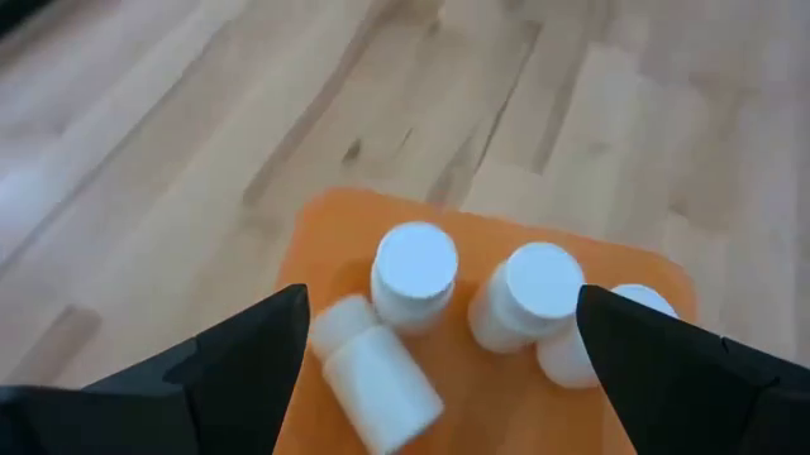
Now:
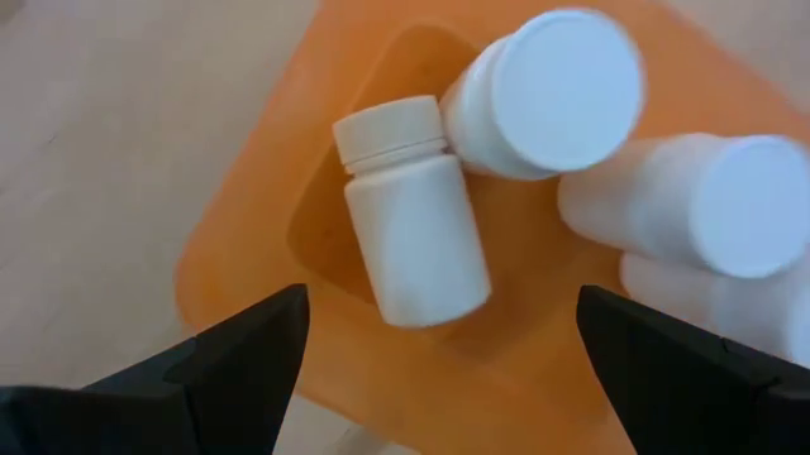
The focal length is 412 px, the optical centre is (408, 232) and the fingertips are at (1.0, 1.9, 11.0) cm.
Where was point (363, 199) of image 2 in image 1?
[334, 368]
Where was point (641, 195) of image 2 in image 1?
[494, 297]
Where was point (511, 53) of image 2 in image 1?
[381, 250]
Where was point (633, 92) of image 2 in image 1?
[451, 251]
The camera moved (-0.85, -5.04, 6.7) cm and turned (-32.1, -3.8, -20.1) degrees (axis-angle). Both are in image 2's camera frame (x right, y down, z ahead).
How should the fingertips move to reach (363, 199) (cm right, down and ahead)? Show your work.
Same point in image 1: (334, 368)
Lens distortion: small
Corrected for the turn = (334, 368) rotated by (32.1, 3.8, 20.1) degrees = (362, 106)
Shift in y = 106 − 199 = -93 px
Pixels from centre = 106 − 232 = -126 px
Depth = (focal length × move down − pixels from centre × move ahead) ÷ shift = (412 × (-5.04) − (-126) × 6.7) ÷ (-93) = (-2076.48 − (-844.2)) ÷ (-93) = -1232.28 ÷ (-93) = 13.3 cm
Right of the camera = (x − centre x) × depth ÷ focal length = (363 − 408) × 13.3 ÷ 412 = -1.5 cm
Down from the camera = (y − centre y) × depth ÷ focal length = (199 − 232) × 13.3 ÷ 412 = -1.1 cm
Offset = (right, down, depth) − fingertips = (-1.5, -1.1, 13.3) − (1.0, 1.9, 11.0) = (-2.5, -3.0, 2.3) cm
Is that point where the fingertips would close? no
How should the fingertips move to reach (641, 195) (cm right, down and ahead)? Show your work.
Same point in image 1: (494, 297)
Lens distortion: small
Corrected for the turn = (494, 297) rotated by (32.1, 3.8, 20.1) degrees = (541, 95)
Shift in x = 541 − 641 = -100 px
Pixels from centre = 541 − 408 = 133 px
Depth = (focal length × move right − pixels from centre × move ahead) ÷ shift = (412 × (-0.85) − 133 × 6.7) ÷ (-100) = (-350.2 − 891.1) ÷ (-100) = -1241.3 ÷ (-100) = 12.4 cm
Right of the camera = (x − centre x) × depth ÷ focal length = (641 − 408) × 12.4 ÷ 412 = 7.0 cm
Down from the camera = (y − centre y) × depth ÷ focal length = (195 − 232) × 12.4 ÷ 412 = -1.1 cm
Offset = (right, down, depth) − fingertips = (7.0, -1.1, 12.4) − (1.0, 1.9, 11.0) = (6.0, -3.0, 1.4) cm
Is that point where the fingertips would close? no
